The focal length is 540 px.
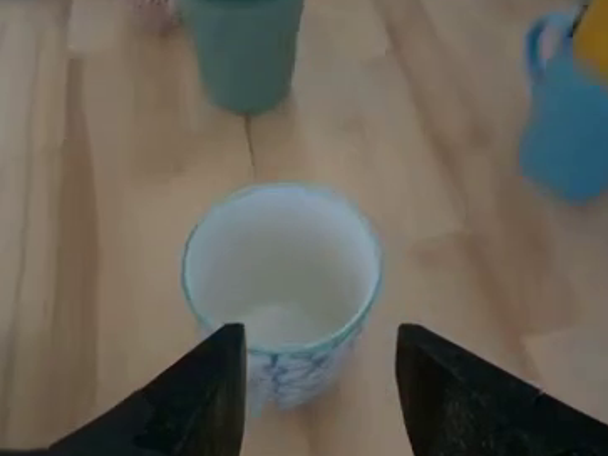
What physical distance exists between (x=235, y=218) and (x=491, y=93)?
11.78 inches

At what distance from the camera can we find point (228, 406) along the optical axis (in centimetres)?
8.3

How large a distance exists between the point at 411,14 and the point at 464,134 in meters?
0.16

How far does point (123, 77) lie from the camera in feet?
1.50

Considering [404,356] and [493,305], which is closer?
[404,356]

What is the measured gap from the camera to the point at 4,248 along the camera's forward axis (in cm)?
35.3

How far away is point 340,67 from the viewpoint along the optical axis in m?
0.47

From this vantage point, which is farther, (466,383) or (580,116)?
(580,116)

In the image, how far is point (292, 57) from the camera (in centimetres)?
41.9

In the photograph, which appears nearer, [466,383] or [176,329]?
[466,383]

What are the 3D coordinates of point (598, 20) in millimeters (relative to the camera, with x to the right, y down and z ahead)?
(160, -112, 307)

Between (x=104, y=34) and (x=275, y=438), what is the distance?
0.39 meters

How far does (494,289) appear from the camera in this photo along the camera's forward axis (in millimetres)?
348

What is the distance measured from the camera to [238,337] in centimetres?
9.7

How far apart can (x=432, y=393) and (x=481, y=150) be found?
14.22 inches

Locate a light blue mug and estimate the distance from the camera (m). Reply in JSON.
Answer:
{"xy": [588, 111], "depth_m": 0.331}

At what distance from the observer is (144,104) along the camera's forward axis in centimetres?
43.8

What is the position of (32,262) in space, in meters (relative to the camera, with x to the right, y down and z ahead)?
(-0.179, 0.023, 0.348)
